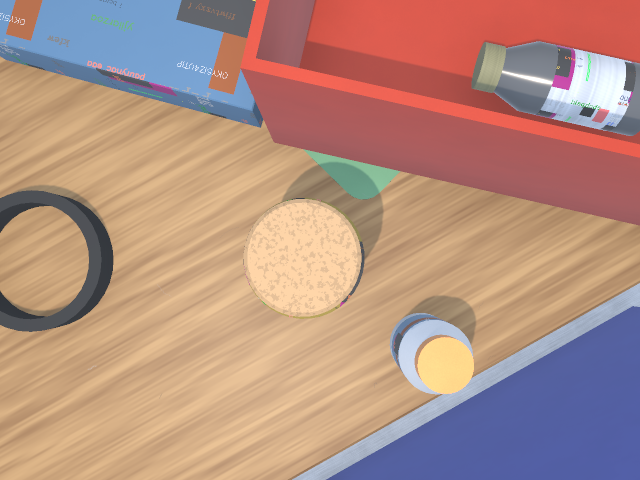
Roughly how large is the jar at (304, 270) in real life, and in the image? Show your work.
Actual span ≈ 5.7 cm
Endpoints: (304, 198), (304, 318)
Span in the image = 318 − 198 = 120 px
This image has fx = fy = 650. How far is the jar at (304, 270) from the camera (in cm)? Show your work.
Depth = focal length × actual span / span in the image = 650 × 5.7 / 120 = 30.9 cm
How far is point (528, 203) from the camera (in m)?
0.446
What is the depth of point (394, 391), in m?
0.443
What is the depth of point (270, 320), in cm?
44.6
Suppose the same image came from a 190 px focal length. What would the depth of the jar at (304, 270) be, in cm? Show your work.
Depth = focal length × actual span / span in the image = 190 × 5.7 / 120 = 9.0 cm
